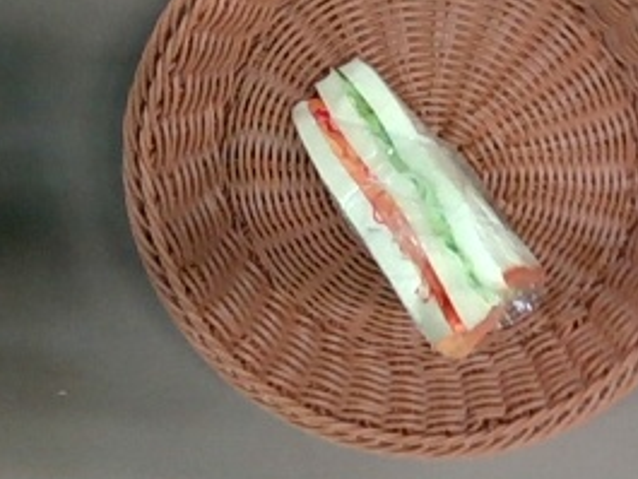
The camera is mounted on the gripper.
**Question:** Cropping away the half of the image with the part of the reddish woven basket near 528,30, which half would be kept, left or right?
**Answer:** left

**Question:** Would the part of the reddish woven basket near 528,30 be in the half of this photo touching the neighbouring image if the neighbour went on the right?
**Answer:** yes

